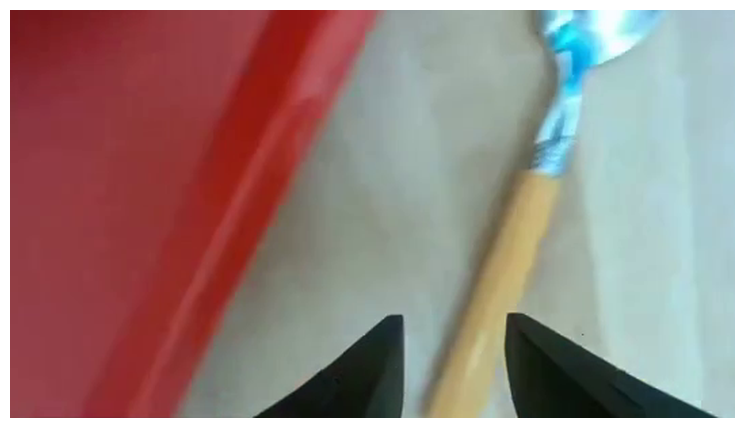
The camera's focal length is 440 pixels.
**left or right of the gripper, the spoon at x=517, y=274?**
right

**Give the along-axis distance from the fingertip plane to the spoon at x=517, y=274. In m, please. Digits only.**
0.03

